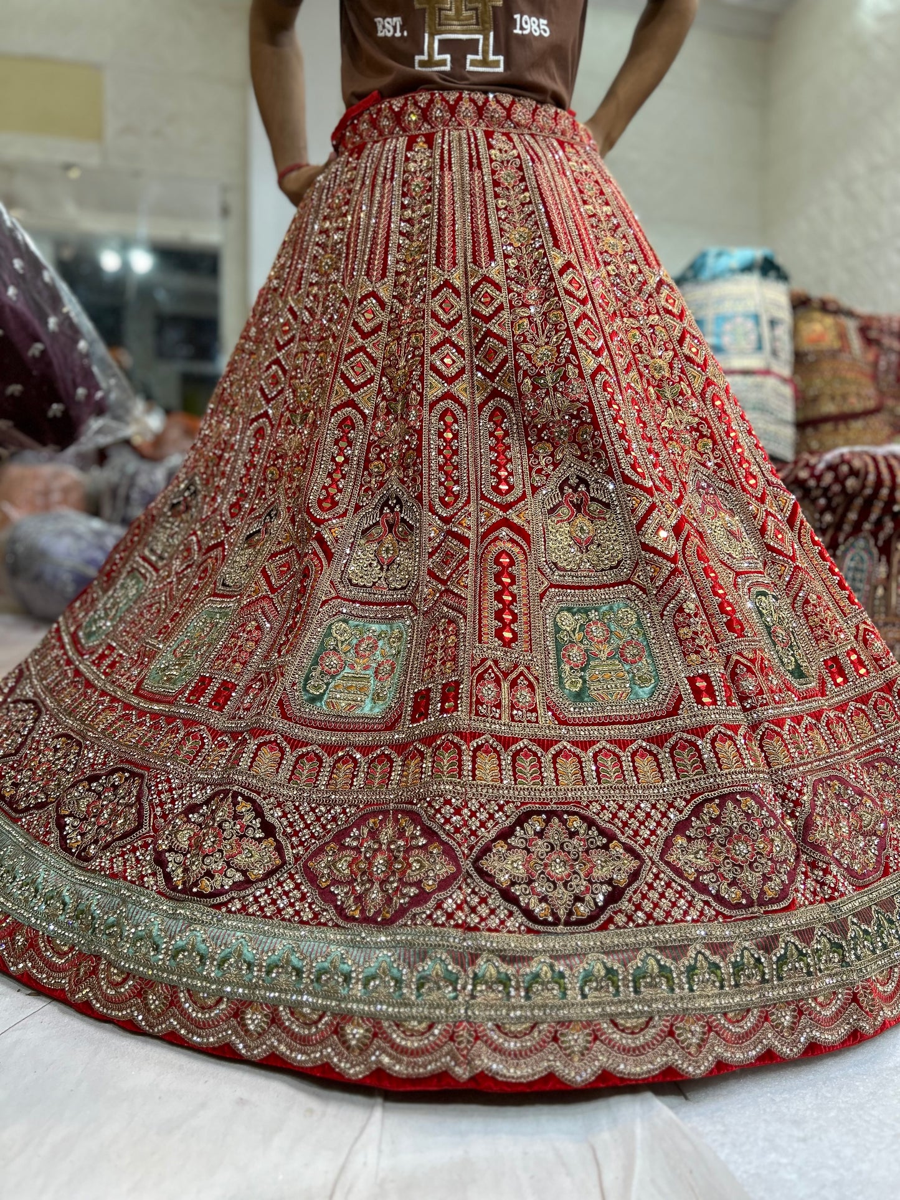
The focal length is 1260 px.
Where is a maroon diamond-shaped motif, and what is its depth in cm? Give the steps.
Pixel: (383, 867)
Opposite edges: (310, 881), (456, 854)
Span in the image = sqrt((456 - 310)^2 + (881 - 854)^2) = 148 px
Actual span: about 16.0 cm
Depth = focal length * actual span / span in the image = 1260 * 16.0 / 148 = 136.2 cm
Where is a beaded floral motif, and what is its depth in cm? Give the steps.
Pixel: (559, 868)
Opposite edges: (480, 857), (636, 877)
Span in the image = sqrt((636 - 480)^2 + (877 - 857)^2) = 157 px
Actual span: about 16.8 cm
Depth = focal length * actual span / span in the image = 1260 * 16.8 / 157 = 134.8 cm
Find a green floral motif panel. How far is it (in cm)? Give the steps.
Pixel: (357, 666)
Opposite edges: (314, 706), (405, 623)
Span in the image = sqrt((405 - 314)^2 + (706 - 623)^2) = 123 px
Actual span: about 14.8 cm
Depth = focal length * actual span / span in the image = 1260 * 14.8 / 123 = 151.6 cm
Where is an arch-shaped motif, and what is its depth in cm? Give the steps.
Pixel: (336, 463)
Opposite edges: (324, 516), (347, 408)
Span in the image = sqrt((347 - 324)^2 + (516 - 408)^2) = 110 px
Actual span: about 14.4 cm
Depth = focal length * actual span / span in the image = 1260 * 14.4 / 110 = 164.9 cm
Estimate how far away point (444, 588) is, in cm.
151.7
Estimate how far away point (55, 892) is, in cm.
144.4
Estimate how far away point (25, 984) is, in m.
1.436
